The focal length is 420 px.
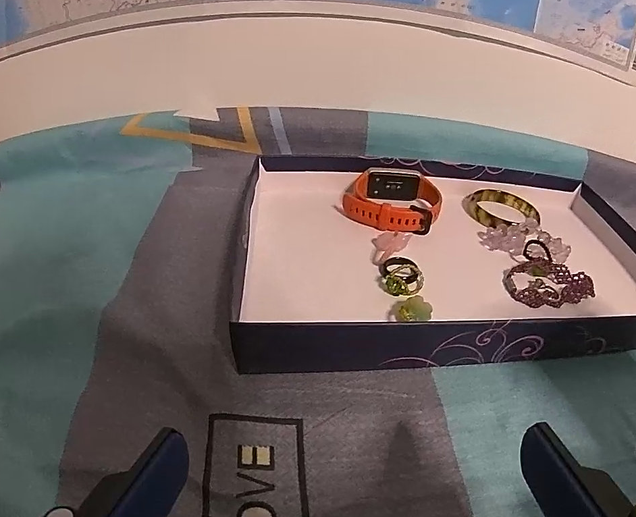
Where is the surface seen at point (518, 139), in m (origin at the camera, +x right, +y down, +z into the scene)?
(0.207, -0.132, 0.389)

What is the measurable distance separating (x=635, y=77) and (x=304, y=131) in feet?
1.277

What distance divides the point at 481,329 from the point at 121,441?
164 millimetres

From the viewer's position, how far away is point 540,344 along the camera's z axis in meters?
0.183

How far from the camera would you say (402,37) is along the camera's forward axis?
1.151ft

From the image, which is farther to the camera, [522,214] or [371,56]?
[371,56]

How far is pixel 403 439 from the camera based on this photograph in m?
0.156

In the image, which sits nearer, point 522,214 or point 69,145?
point 522,214

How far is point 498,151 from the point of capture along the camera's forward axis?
389 millimetres

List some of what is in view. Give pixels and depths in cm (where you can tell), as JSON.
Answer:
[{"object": "dark purple beaded bracelet", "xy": [545, 285]}, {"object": "cloth", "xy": [11, 309], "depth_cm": 20.5}, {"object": "pink ring", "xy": [389, 243]}, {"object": "shallow dark-blue tray", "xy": [457, 342], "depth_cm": 17.7}, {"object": "black-and-green ring", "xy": [400, 276]}, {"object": "orange watch", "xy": [391, 201]}]

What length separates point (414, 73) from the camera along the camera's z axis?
1.214ft

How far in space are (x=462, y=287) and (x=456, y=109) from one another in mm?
235

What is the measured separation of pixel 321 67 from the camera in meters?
0.369

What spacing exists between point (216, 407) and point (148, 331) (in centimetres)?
6.1

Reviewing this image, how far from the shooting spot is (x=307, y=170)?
32.0cm

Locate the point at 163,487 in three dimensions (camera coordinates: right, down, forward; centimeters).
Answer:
(-4.0, 5.5, 8.7)

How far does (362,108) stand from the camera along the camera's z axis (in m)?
0.390

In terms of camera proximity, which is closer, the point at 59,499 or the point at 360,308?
the point at 59,499
